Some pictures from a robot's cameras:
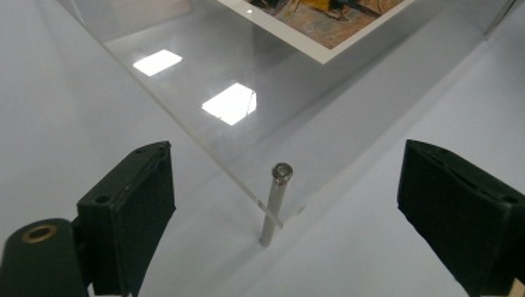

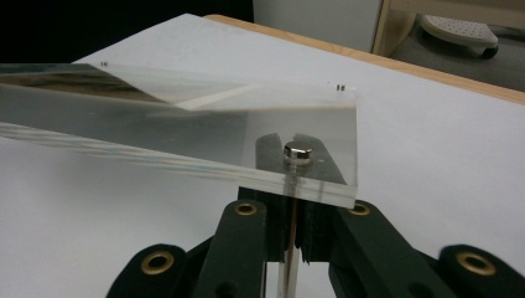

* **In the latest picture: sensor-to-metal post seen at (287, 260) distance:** 8.8 cm.
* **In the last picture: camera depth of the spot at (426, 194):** 19.1 cm.
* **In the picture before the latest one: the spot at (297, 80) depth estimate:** 22.3 cm.
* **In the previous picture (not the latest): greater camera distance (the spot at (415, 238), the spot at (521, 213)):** The spot at (415, 238).
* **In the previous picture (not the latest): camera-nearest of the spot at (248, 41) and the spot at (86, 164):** The spot at (86, 164).
